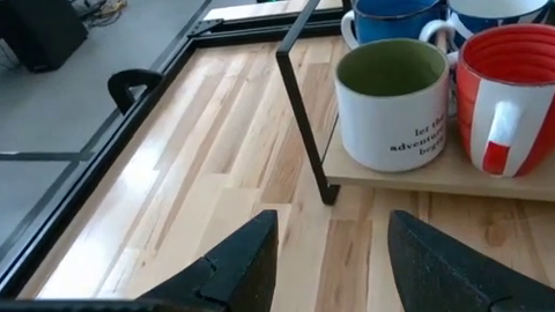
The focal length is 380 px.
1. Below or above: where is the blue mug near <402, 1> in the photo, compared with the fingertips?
Above.
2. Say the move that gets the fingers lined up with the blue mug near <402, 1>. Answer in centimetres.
Right 9.2 cm, up 8.1 cm.
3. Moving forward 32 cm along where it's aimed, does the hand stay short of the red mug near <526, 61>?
No.
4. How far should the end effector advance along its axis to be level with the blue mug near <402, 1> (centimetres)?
33.0 cm.
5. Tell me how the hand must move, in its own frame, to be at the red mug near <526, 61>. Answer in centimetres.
Right 16.7 cm, up 3.0 cm, forward 21.1 cm.
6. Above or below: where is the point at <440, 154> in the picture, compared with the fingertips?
Above.
